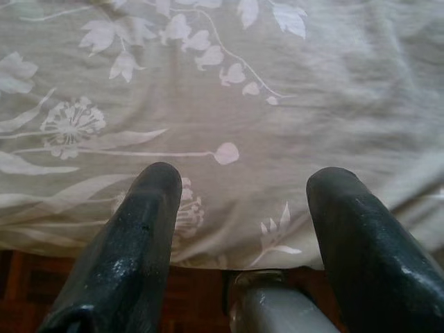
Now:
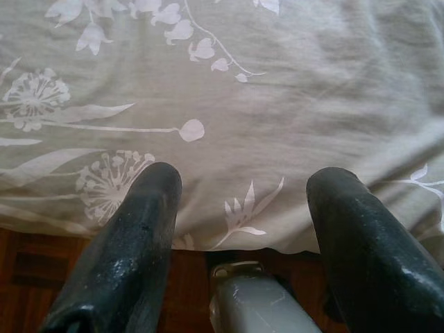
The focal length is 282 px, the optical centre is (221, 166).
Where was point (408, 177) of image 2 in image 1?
[438, 193]
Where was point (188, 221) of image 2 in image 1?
[224, 242]
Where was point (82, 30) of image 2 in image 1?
[114, 58]
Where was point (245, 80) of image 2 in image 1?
[276, 102]
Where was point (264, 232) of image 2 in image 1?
[299, 251]
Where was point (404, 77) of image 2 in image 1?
[429, 95]
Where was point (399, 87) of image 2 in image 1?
[425, 105]
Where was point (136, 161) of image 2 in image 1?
hidden
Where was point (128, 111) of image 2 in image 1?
[163, 136]
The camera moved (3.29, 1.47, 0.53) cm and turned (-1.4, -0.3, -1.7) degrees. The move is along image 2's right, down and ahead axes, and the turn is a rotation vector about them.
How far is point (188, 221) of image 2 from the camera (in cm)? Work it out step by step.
In image 1: (224, 242)
Lens distortion: small
Corrected for the turn = (224, 242) rotated by (1.4, 0.3, 1.7) degrees = (223, 235)
Shift in x = 223 − 188 = 35 px
Pixels from centre = 223 − 221 = 2 px
Depth = (focal length × move right − pixels from centre × move ahead) ÷ shift = (282 × 3.29 − 2 × 0.53) ÷ 35 = (927.78 − 1.06) ÷ 35 = 926.72 ÷ 35 = 26.5 cm
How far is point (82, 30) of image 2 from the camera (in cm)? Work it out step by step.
In image 1: (114, 58)
Lens distortion: small
Corrected for the turn = (114, 58) rotated by (1.4, 0.3, 1.7) degrees = (118, 47)
Shift in x = 118 − 82 = 36 px
Pixels from centre = 118 − 221 = -103 px
Depth = (focal length × move right − pixels from centre × move ahead) ÷ shift = (282 × 3.29 − (-103) × 0.53) ÷ 36 = (927.78 − (-54.59)) ÷ 36 = 982.37 ÷ 36 = 27.3 cm
